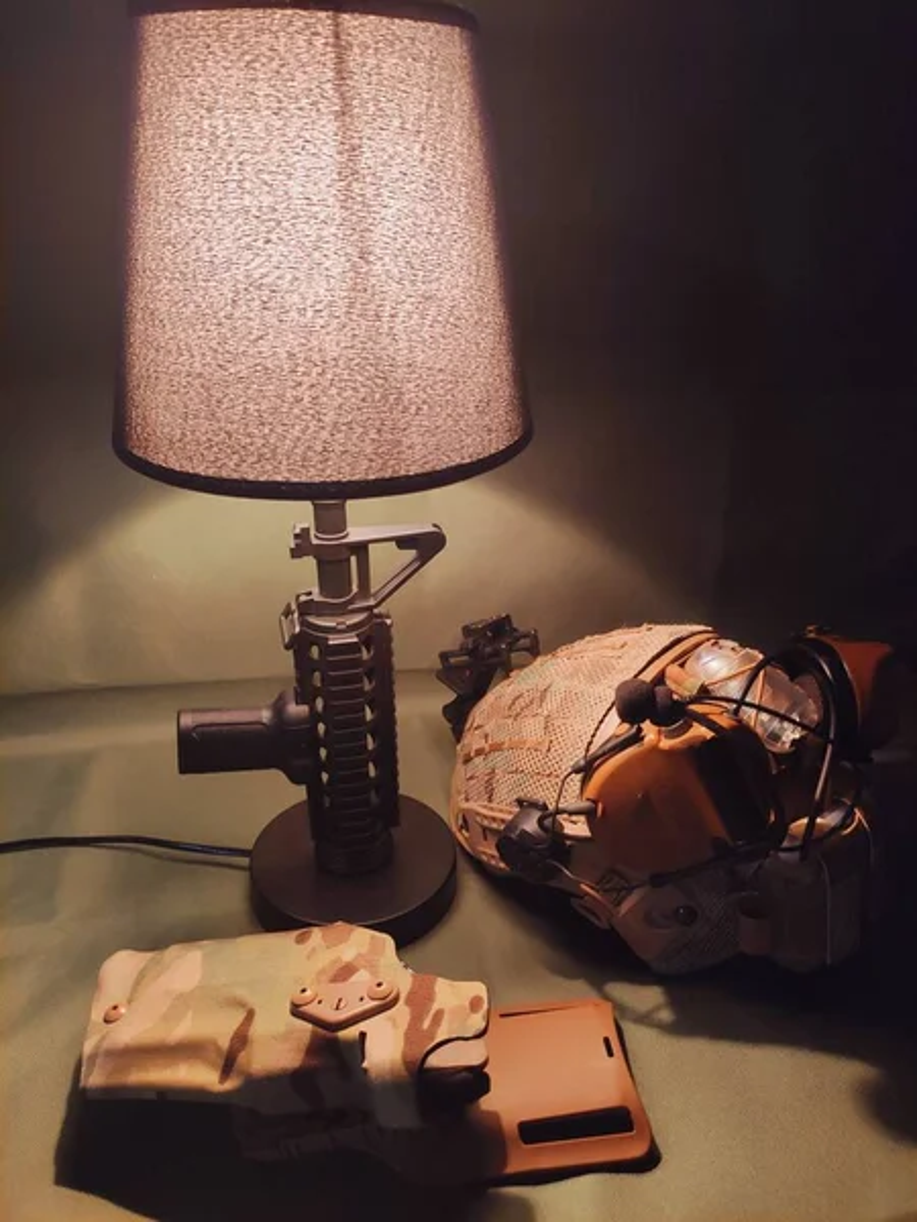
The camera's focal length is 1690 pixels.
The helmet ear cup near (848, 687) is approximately 66mm in width.
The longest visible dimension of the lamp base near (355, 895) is 141mm.
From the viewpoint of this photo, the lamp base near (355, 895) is 1167mm away.
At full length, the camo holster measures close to 229mm.
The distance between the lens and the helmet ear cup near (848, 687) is 1072mm.
